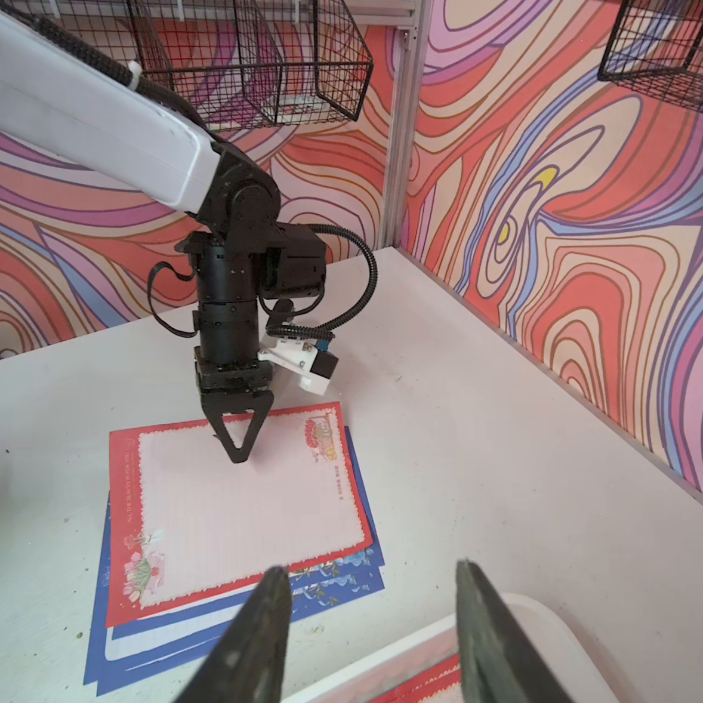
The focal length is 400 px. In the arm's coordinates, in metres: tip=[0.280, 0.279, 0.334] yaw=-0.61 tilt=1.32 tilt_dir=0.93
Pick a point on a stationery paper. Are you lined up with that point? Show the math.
Stationery paper: at (207, 518)
Spot straight below the gripper: below the picture
Offset right in the picture: about -0.145 m
Offset up in the picture: about 0.178 m
Picture right, in the arm's axes = (cos(yaw), sin(yaw)) = (cos(-0.61), sin(-0.61)) = (0.820, -0.573)
Picture up, in the arm's axes = (-sin(yaw), cos(yaw)) = (0.573, 0.820)
Move = offset right * picture right + offset up * picture up = -0.145 * (0.820, -0.573) + 0.178 * (0.573, 0.820) = (-0.017, 0.229) m
Target = tip + move = (0.280, 0.279) + (-0.017, 0.229) = (0.263, 0.508) m
Length of the move = sqrt((-0.017)^2 + 0.229^2) = 0.230 m
Lined up (within 0.02 m)? 0.230 >= 0.02, so no
